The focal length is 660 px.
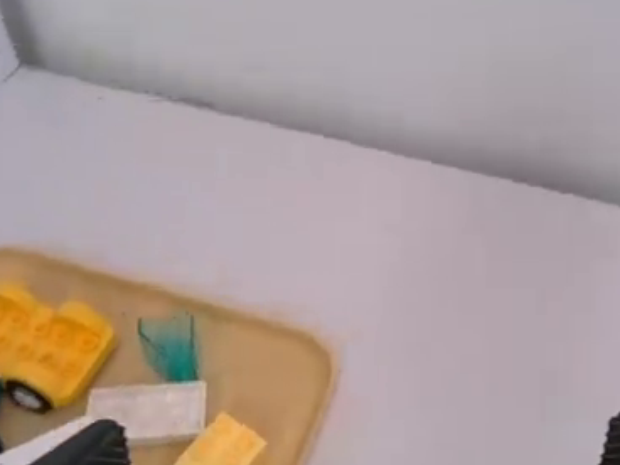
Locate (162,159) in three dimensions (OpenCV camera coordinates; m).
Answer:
(-0.120, -0.061, 0.551)

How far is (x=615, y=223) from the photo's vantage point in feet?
1.615

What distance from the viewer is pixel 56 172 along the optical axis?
0.540m

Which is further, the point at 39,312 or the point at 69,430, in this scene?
the point at 39,312

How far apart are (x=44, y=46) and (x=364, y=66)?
32.3cm

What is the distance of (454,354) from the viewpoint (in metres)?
0.414

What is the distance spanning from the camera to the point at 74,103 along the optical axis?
60.6 cm

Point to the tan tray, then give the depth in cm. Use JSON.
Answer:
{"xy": [297, 378], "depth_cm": 40.3}

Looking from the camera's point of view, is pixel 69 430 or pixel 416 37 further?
pixel 416 37

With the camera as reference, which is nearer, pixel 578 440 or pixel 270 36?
pixel 578 440

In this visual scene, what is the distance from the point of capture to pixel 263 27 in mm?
537

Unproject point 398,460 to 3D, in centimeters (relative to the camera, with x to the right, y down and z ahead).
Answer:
(5.0, 12.7, 36.7)

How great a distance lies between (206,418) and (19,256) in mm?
192

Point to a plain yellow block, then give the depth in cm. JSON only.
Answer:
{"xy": [218, 462], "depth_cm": 34.7}

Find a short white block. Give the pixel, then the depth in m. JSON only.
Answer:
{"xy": [150, 411], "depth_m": 0.375}

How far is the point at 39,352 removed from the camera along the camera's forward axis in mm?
389

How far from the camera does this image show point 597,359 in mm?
408

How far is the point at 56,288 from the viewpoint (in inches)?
17.97

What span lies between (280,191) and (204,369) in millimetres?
167

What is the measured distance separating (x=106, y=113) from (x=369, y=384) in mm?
351
